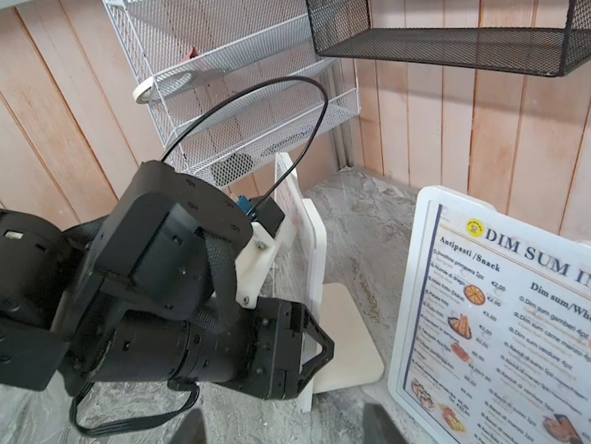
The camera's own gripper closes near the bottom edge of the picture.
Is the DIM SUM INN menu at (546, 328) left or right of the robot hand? right
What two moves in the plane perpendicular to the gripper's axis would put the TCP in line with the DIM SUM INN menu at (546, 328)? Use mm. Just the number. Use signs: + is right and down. (168, 81)
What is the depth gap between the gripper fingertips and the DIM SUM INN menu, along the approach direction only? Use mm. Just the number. 125
